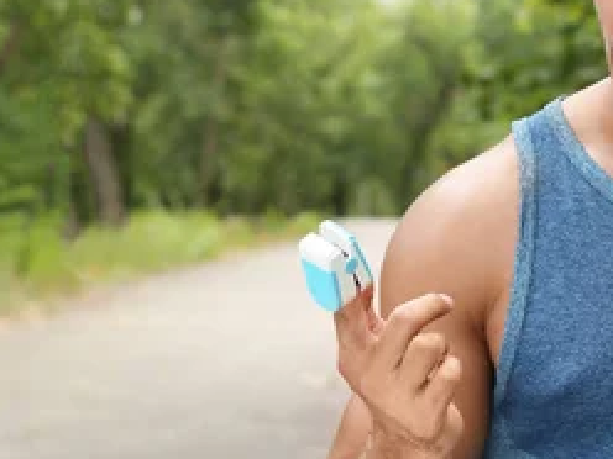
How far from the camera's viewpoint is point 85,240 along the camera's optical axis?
3214 centimetres

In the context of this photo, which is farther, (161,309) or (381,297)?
(161,309)

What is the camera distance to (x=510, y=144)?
196cm

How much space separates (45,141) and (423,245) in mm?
30607

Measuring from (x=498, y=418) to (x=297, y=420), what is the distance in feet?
36.7

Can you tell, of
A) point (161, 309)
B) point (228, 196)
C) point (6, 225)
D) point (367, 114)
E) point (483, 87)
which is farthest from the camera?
point (367, 114)

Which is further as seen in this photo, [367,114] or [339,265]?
[367,114]

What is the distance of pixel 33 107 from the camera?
106 ft

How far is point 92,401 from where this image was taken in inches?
540

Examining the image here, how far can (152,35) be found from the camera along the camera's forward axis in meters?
40.5

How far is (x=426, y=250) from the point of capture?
1.91m

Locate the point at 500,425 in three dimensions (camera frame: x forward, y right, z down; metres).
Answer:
(1.92, 0.19, 0.20)

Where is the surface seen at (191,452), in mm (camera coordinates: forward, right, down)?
(11457, -672, 1314)

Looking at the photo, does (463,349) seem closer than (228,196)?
Yes

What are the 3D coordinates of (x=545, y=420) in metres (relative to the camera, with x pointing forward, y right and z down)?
(1.88, 0.23, 0.19)

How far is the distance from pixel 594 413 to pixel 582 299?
0.36ft

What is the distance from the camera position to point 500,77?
1164 cm

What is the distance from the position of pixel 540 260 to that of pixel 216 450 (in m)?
9.81

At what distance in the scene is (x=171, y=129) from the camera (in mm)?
46055

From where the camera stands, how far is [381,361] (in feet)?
5.75

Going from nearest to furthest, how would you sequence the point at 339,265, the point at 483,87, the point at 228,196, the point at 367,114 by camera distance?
1. the point at 339,265
2. the point at 483,87
3. the point at 228,196
4. the point at 367,114

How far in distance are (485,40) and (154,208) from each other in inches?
674

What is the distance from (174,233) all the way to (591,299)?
34603mm
